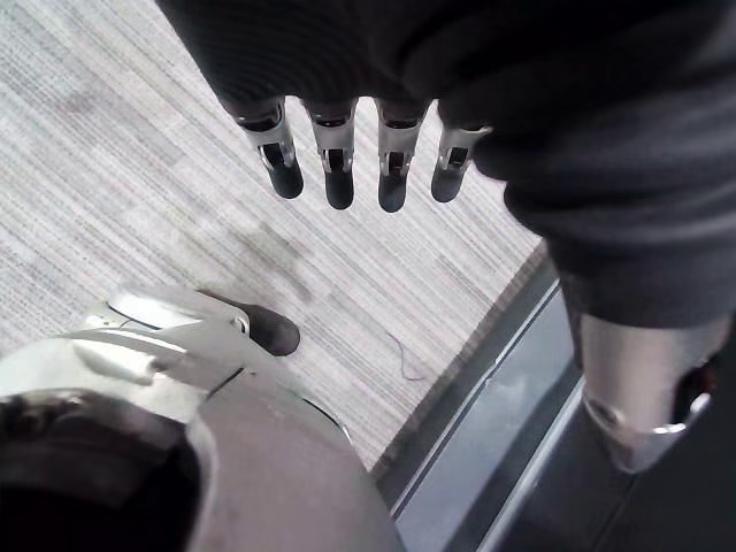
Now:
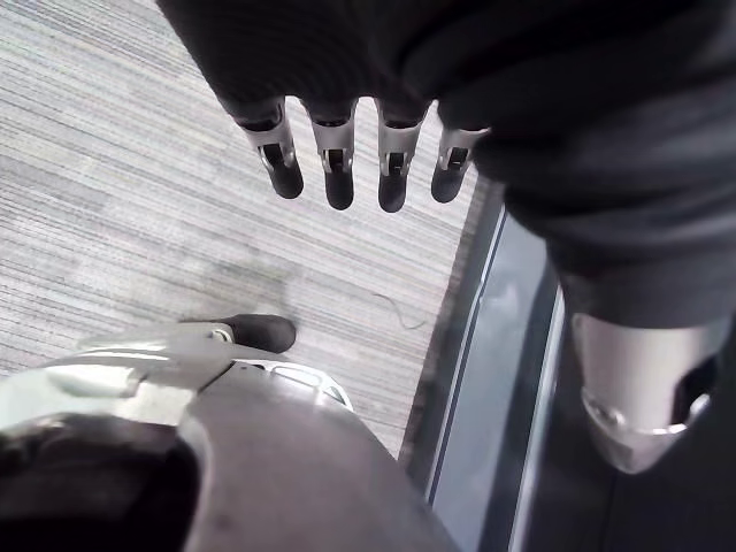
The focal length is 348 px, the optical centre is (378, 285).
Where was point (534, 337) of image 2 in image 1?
[526, 438]
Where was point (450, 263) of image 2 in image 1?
[469, 331]
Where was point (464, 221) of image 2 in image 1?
[498, 295]
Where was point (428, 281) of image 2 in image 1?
[443, 340]
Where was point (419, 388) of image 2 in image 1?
[395, 439]
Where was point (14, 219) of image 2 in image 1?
[93, 145]
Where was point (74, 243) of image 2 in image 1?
[136, 186]
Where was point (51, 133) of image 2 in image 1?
[156, 82]
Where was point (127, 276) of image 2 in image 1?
[171, 233]
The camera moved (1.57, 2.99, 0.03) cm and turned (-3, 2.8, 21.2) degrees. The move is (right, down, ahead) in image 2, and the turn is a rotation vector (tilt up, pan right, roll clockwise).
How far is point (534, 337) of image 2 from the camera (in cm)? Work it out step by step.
In image 1: (526, 438)
Lens distortion: small
Without the rotation = (526, 438) rotated by (3, -2.8, -21.2) degrees = (544, 356)
Disparity in y = 356 - 337 = 19 px
Pixels from centre = 356 - 285 = 71 px
Depth = (focal length · move down - pixels from centre · move ahead) / disparity = (348 · 2.99 - 71 · 0.03) / 19 = (1040.52 - 2.13) / 19 = 1038.39 / 19 = 54.7 cm
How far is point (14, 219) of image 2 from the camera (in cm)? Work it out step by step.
In image 1: (93, 145)
Lens distortion: small
Without the rotation = (93, 145) rotated by (3, -2.8, -21.2) degrees = (22, 241)
Disparity in y = 241 - 219 = 22 px
Pixels from centre = 241 - 285 = -44 px
Depth = (focal length · move down - pixels from centre · move ahead) / disparity = (348 · 2.99 - (-44) · 0.03) / 22 = (1040.52 - (-1.32)) / 22 = 1041.84 / 22 = 47.4 cm
